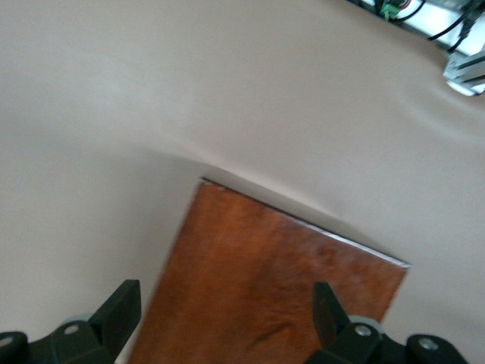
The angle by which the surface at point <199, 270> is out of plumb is 90 degrees.
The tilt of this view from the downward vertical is 6 degrees.
